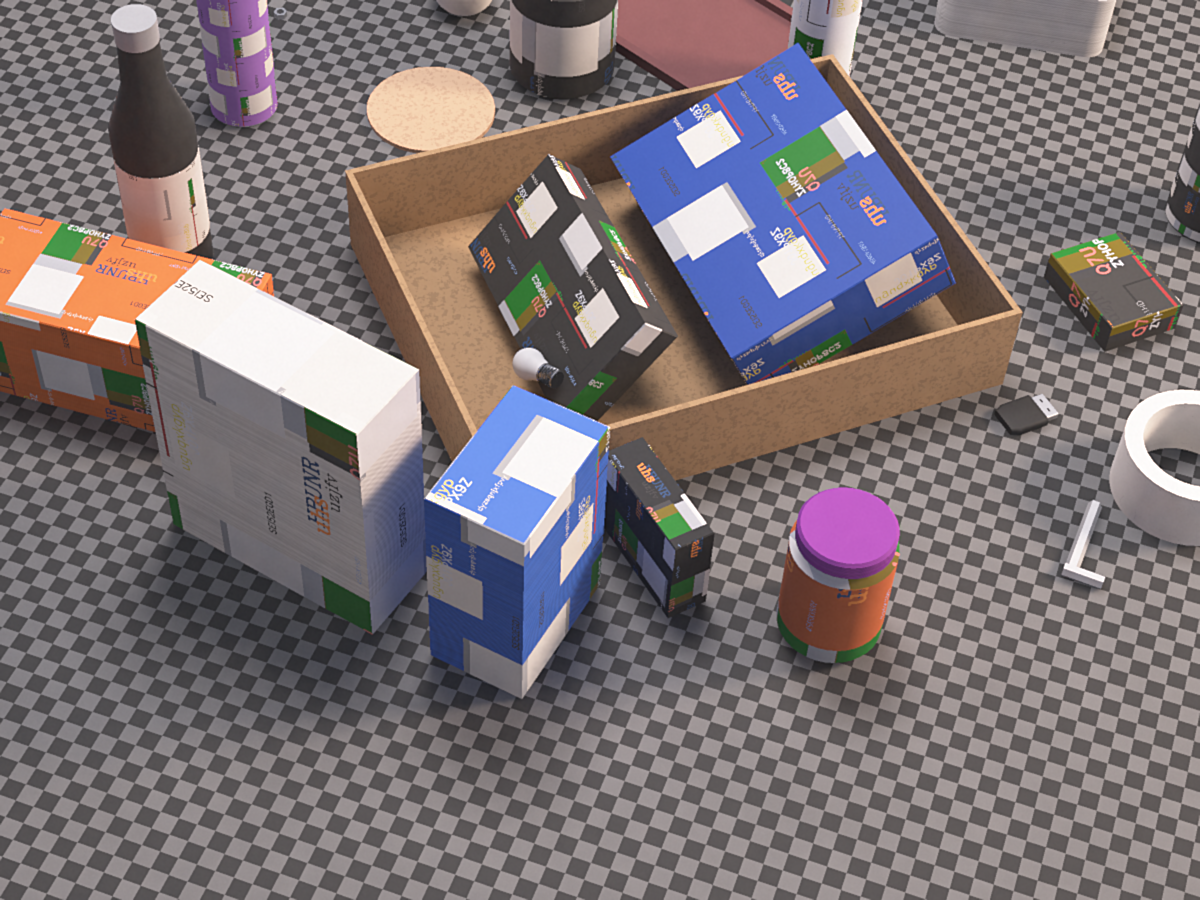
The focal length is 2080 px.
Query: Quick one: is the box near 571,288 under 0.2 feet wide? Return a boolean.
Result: False
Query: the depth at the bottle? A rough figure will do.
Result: Roughly 5 feet.
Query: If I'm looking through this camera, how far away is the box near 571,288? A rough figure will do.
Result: Roughly 5 feet.
